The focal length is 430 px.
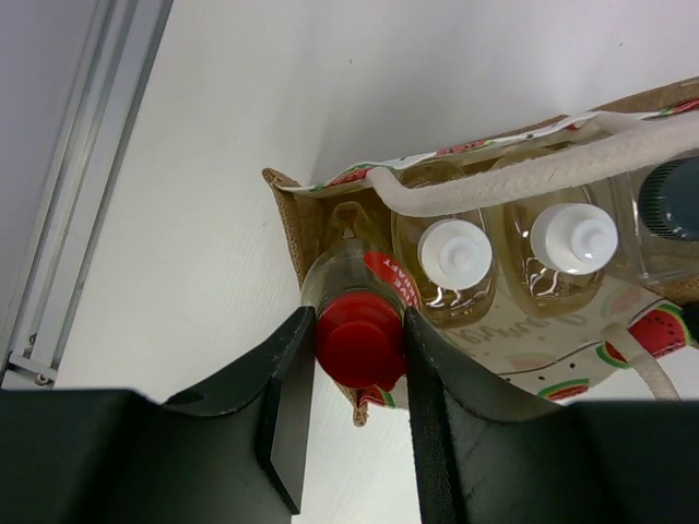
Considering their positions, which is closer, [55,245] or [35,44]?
[35,44]

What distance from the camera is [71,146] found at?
394 mm

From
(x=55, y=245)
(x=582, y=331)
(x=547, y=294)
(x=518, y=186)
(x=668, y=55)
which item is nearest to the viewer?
(x=518, y=186)

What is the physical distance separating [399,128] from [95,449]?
349 millimetres

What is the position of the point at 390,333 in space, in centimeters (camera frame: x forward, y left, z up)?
(12.9, -1.1, -2.1)

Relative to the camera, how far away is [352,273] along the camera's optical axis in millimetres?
160

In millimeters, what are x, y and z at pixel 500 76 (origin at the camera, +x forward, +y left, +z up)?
(343, -118, 151)

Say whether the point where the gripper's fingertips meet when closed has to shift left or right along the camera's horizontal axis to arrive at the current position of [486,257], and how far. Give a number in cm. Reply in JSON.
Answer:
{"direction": "right", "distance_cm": 5.4}

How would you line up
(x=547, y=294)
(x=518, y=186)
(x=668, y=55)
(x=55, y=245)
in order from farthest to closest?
(x=55, y=245)
(x=668, y=55)
(x=547, y=294)
(x=518, y=186)

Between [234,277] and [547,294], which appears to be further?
[234,277]

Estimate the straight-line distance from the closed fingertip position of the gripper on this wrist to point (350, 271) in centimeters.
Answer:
2.1

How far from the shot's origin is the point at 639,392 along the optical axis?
360mm

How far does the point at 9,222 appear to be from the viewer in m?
0.396

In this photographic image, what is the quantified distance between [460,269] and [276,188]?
9.5cm

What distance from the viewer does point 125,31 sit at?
376 millimetres

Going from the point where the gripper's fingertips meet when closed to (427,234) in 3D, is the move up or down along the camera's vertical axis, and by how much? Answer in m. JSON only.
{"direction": "up", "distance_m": 0.032}

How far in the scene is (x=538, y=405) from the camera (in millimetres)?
70

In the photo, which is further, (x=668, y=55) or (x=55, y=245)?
(x=55, y=245)

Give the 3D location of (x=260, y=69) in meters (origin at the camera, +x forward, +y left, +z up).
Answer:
(0.356, 0.079, 0.162)

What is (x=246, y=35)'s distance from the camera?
35.4 cm

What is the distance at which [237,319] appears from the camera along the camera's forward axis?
1.241 feet

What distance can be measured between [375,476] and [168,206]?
0.996 feet

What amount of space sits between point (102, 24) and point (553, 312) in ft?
1.443

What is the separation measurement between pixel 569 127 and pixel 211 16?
30.5cm

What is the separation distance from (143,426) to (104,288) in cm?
41.0

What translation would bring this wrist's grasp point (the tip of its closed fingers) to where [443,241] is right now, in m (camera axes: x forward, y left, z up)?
(0.026, -0.036, 0.028)

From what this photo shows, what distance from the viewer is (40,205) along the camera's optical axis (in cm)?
40.6
